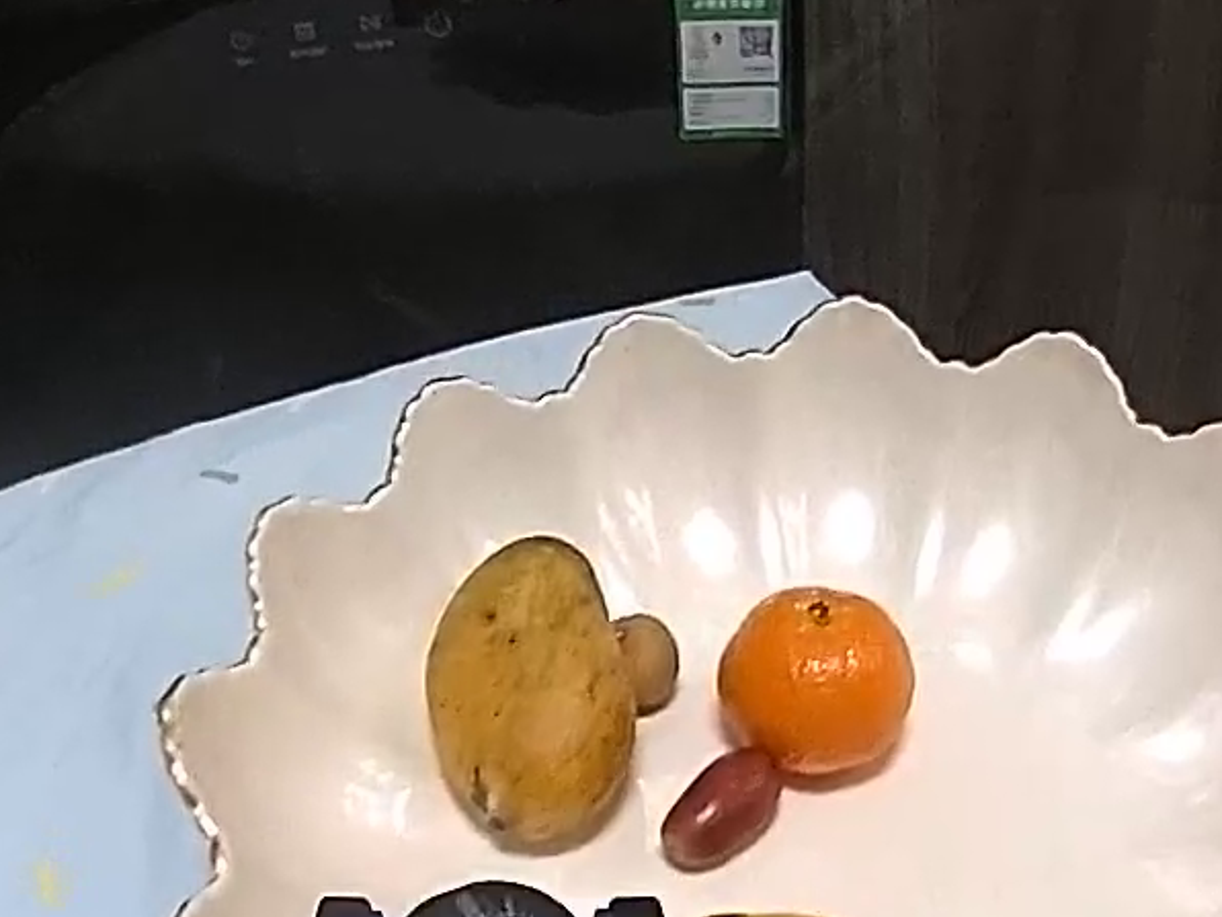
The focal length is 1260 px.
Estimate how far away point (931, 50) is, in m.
0.470
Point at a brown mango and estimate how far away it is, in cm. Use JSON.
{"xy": [527, 721], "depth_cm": 28.2}
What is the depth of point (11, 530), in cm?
42.0
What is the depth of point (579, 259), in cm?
55.1
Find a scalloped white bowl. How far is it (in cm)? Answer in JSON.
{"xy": [1179, 536], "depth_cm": 29.5}
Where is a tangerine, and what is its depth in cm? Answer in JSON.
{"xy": [815, 680], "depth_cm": 28.3}
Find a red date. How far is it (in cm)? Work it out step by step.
Pixel: (722, 803)
Edges: (671, 864), (770, 766)
Apparent size = √((770 − 671)² + (864 − 766)²) = 139 px
Physical size ≈ 3.2 cm
Distance = focal length × physical size ÷ apparent size = 1260 × 3.2 ÷ 139 = 29.0 cm
